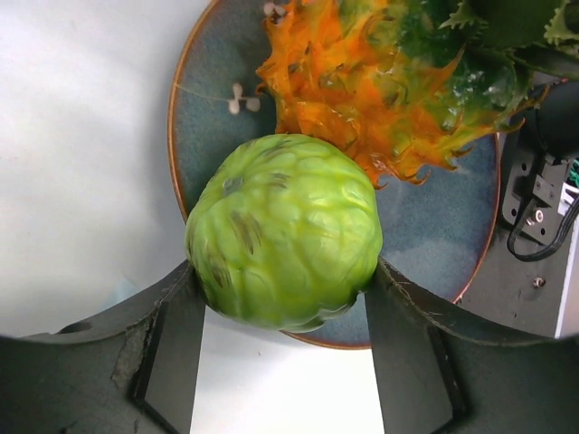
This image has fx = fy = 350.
For the pineapple to end up at the fruit near (284, 232), does it shift right or left?

left

Is the pineapple down or up from the fruit near (284, 232), going by the image?

up

